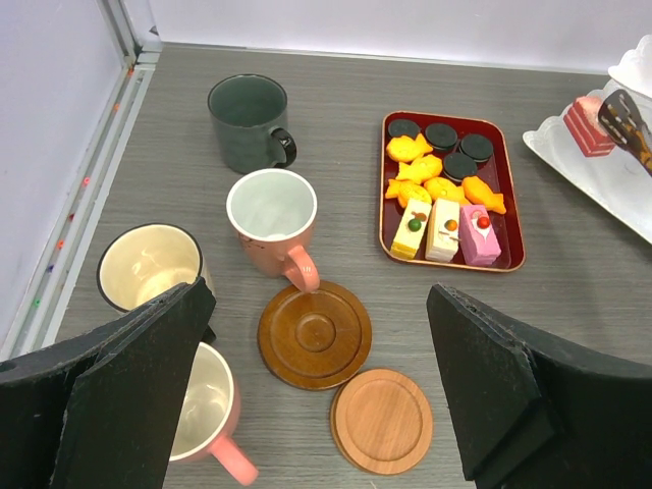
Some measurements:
Q: Which way along the left-right axis of the frame is the dark green mug at pixel (248,104) from the hand?
[1] left
[2] right
A: [1] left
Q: is the pink mug at pixel (272,201) down or up from the dark green mug at pixel (248,104) in the photo? choose one
[1] down
[2] up
A: [1] down
Q: Quick one: is the gripper right or left of the pink mug at pixel (272,201) in the frame?
[1] left
[2] right
A: [2] right
Q: Would the fingertips overshoot the dark green mug at pixel (248,104) if the gripper advanced 170mm?
[1] Yes
[2] No
A: [2] No
